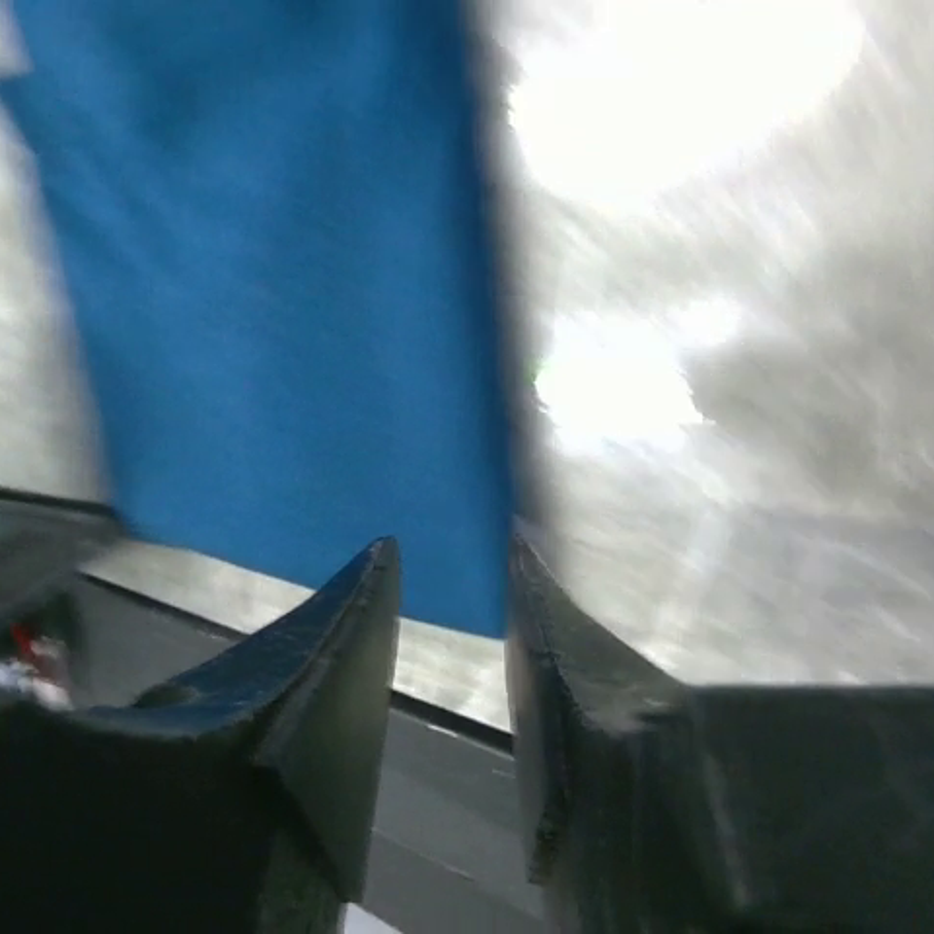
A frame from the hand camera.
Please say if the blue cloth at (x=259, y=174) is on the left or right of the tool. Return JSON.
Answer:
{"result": "left"}
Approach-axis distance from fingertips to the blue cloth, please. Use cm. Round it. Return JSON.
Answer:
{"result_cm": 13}
